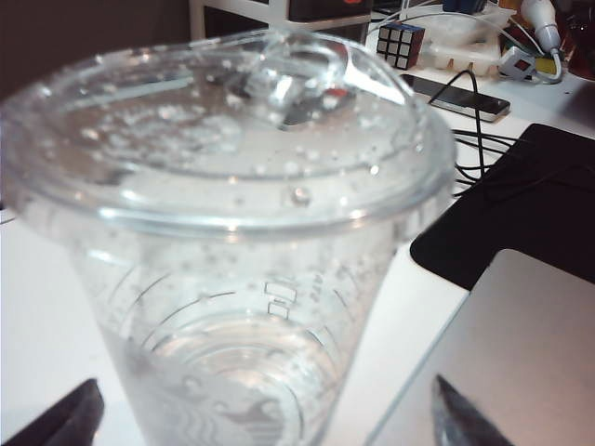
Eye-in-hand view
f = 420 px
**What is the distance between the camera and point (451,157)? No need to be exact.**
about 0.43 m

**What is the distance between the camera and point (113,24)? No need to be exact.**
about 0.41 m

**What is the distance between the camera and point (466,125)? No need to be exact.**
about 0.51 m

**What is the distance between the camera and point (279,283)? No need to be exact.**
about 0.26 m

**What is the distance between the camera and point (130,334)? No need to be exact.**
about 0.22 m

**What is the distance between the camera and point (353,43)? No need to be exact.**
about 0.46 m

